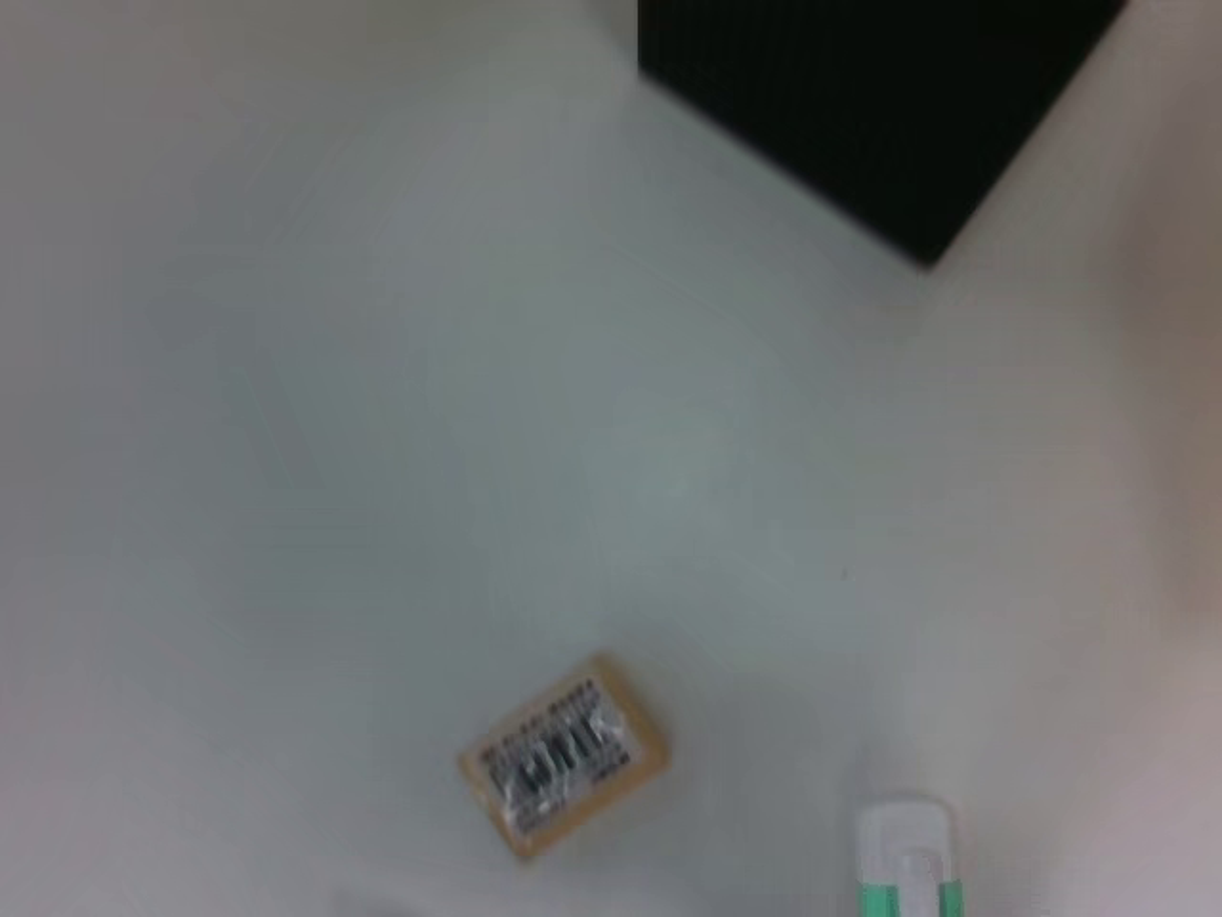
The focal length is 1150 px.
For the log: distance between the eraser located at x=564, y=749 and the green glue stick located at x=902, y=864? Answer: 63 mm
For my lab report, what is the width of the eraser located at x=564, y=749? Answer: 22 mm
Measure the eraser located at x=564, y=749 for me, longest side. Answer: 33 mm
